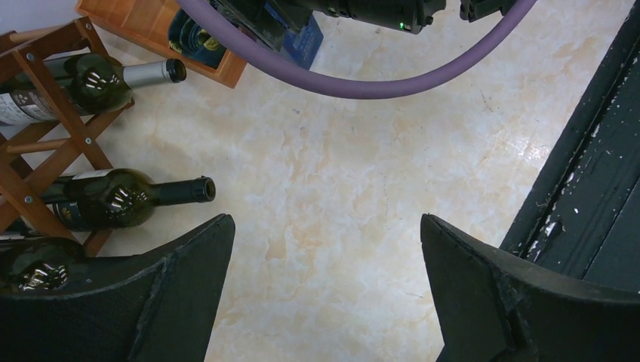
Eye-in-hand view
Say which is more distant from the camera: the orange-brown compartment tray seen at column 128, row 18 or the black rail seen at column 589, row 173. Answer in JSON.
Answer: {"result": "orange-brown compartment tray"}
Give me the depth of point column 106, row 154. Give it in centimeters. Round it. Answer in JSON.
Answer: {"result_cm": 50}
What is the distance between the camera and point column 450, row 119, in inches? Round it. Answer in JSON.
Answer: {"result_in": 16}
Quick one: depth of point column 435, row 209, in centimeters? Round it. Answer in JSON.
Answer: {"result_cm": 41}
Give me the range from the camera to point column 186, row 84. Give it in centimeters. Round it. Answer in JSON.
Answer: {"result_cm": 48}
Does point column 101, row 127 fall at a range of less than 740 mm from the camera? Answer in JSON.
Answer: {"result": true}
